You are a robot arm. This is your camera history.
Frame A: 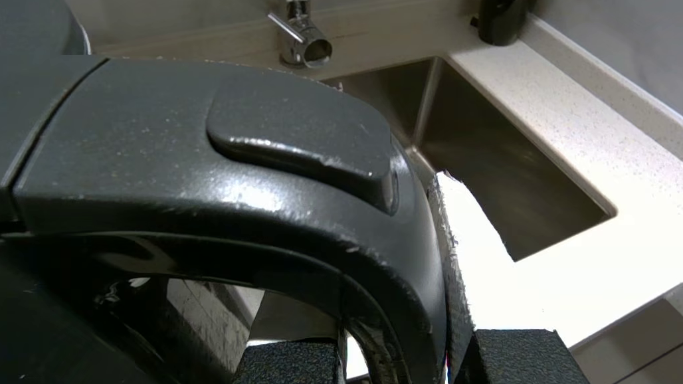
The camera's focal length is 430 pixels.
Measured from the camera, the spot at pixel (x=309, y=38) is sixty-one centimetres away.
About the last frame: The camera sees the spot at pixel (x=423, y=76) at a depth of seventy-eight centimetres.
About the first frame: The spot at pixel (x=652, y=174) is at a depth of fifty-eight centimetres.
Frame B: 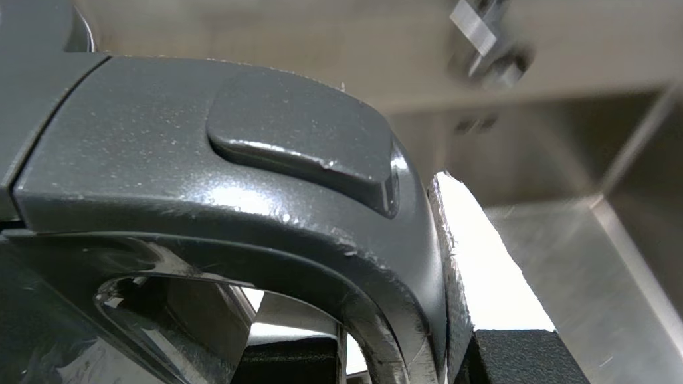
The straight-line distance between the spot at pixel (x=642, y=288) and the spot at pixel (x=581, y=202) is fifteen centimetres.
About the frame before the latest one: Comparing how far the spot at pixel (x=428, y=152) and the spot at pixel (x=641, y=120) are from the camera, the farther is the spot at pixel (x=428, y=152).
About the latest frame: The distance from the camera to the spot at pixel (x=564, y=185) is sixty-three centimetres.
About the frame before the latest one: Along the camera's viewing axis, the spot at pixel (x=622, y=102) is sixty-six centimetres out.
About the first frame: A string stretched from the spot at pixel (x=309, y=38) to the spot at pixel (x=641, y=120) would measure fifty-one centimetres.
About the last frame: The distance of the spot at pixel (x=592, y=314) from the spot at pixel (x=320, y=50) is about forty-eight centimetres.
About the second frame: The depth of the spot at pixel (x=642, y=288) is fifty-seven centimetres.
